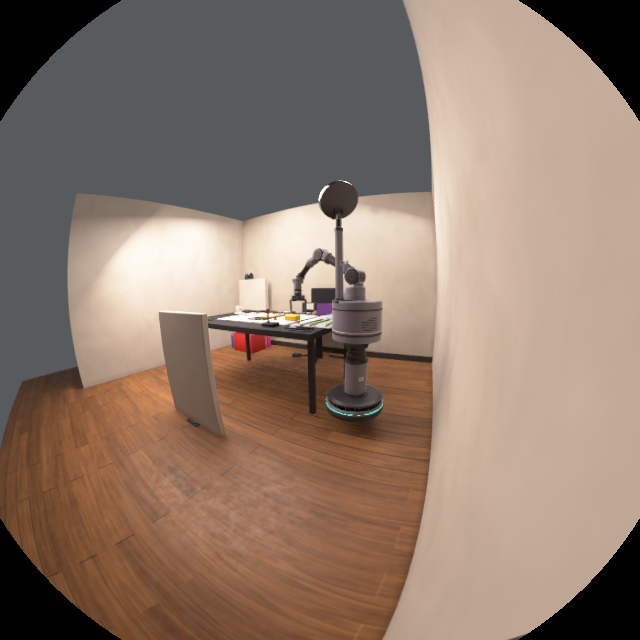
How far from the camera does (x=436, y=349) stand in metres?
2.280

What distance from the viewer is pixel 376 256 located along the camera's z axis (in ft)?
9.967

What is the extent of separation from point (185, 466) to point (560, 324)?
1674mm

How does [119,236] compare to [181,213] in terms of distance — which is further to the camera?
[181,213]

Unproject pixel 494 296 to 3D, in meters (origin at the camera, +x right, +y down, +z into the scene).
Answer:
(0.399, -0.054, 0.411)

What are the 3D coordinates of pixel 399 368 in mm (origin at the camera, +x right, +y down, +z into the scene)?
(1027, 627, 2765)

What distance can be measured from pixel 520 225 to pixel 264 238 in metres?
4.066

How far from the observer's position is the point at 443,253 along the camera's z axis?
170.2 cm

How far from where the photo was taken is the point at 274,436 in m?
1.463

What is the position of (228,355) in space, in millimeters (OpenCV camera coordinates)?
(-1454, 564, 3378)

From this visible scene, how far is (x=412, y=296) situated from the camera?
2.896 m

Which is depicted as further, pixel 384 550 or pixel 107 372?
pixel 107 372

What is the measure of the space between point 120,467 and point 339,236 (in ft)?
6.891

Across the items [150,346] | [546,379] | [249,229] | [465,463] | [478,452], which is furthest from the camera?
[249,229]

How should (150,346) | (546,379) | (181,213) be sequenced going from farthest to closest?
(181,213)
(150,346)
(546,379)

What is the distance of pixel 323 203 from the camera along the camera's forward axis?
129.8 centimetres

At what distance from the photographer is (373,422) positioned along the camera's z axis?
63.95 inches

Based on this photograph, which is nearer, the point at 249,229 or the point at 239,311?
the point at 239,311

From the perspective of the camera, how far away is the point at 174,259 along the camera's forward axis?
2.847m

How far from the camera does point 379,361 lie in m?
3.075

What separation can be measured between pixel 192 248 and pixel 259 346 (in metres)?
1.966

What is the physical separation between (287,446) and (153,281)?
2.820m

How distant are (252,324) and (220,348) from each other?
222.0cm
